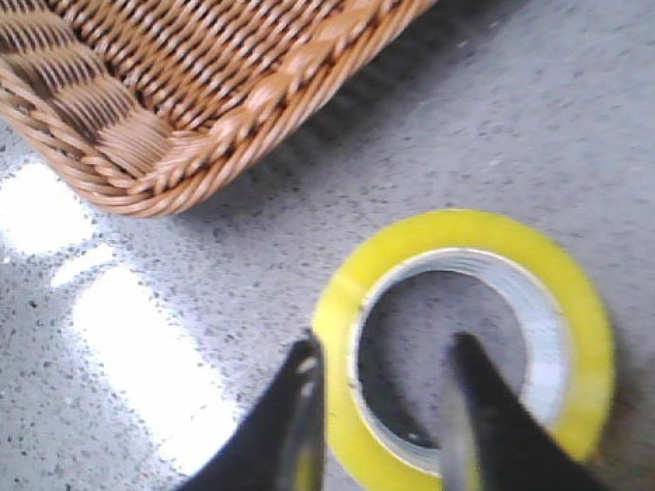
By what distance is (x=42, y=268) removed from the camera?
0.990 ft

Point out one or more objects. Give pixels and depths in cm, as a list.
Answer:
- tape (550,350): 26.0 cm

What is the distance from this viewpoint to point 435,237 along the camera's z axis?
25.1 cm

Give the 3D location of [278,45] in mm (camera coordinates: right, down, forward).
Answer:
(-22, -88, 299)

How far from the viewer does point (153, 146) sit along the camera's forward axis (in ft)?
0.90

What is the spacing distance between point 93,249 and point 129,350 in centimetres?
4.6

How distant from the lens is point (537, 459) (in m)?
0.08

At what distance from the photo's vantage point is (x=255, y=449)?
0.08 metres

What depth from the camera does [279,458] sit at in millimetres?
82

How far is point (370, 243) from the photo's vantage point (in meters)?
0.25

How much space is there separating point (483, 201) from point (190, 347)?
0.462 ft

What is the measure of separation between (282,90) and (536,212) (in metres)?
0.13

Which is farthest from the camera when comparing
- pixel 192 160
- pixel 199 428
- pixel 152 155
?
pixel 199 428

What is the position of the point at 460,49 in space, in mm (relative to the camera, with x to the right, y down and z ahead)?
(62, -91, 310)

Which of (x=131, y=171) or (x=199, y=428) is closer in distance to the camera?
(x=131, y=171)

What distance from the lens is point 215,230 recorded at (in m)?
0.30

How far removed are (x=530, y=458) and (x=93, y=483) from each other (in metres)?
0.25

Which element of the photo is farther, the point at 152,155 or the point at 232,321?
the point at 232,321
